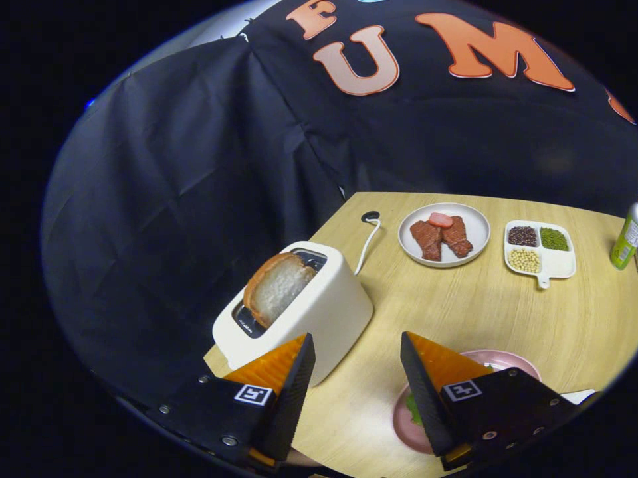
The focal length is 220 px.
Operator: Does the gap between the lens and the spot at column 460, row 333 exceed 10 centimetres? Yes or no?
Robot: yes
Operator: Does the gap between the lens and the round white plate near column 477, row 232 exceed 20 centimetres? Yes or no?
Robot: yes
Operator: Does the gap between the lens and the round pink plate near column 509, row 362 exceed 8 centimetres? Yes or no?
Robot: yes
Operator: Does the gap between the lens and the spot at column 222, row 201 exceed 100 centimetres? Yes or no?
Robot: no
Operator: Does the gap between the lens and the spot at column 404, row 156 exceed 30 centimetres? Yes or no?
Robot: yes
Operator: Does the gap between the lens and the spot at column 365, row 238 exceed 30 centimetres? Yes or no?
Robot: yes
